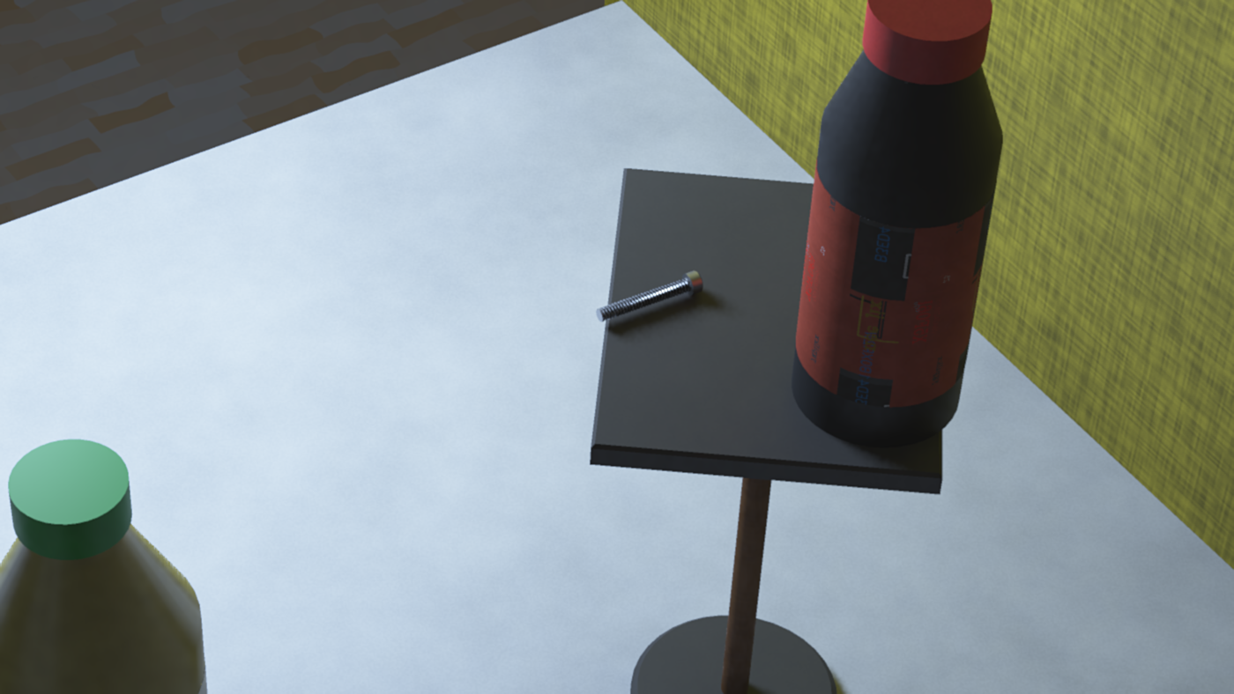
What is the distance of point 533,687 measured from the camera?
3.091ft

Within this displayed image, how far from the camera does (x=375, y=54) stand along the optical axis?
2.420m

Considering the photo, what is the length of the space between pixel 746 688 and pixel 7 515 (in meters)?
0.251

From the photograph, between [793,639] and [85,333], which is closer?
[793,639]

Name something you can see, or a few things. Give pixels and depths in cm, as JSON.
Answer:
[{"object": "bolt", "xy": [652, 296], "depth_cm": 82.3}]

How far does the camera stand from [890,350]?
0.766 metres

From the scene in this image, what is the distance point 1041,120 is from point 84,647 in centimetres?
39.0

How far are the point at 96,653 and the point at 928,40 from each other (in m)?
0.261

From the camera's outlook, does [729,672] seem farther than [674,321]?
Yes

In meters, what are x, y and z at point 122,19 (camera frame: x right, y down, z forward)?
(-0.401, -0.266, 2.438)

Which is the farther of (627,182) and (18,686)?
(627,182)

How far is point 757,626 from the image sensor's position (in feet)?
3.131

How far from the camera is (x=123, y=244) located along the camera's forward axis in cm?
108.7

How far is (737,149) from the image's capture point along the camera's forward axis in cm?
114.3

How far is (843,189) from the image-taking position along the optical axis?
2.430 feet

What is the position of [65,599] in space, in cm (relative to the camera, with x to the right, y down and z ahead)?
(-13.9, 6.4, 75.8)

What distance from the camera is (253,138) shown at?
44.66 inches

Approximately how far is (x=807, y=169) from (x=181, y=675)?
42.6 centimetres
